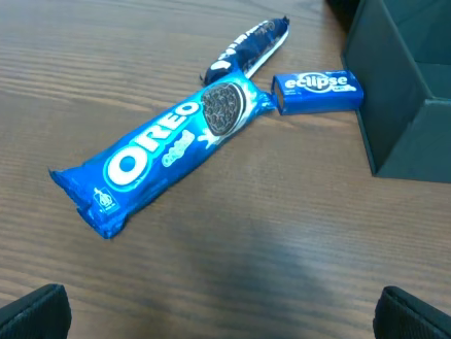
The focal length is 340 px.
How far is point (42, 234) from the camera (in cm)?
22.8
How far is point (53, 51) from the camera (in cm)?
36.0
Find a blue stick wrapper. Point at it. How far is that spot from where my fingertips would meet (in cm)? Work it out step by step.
Where the fingertips would meet: at (216, 304), depth ≈ 9.5 cm
Blue stick wrapper: at (117, 181), depth ≈ 21.4 cm
Forward = object depth - fingertip depth = 21.4 - 9.5 = 11.9 cm
Right of the fingertips ≈ -6.4 cm
Down from the fingertips ≈ -3.6 cm
Distance = √(forward² + right² + down²) = √(11.9² + (-6.4)² + (-3.6)²) = 14.0 cm
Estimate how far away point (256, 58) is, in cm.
34.1
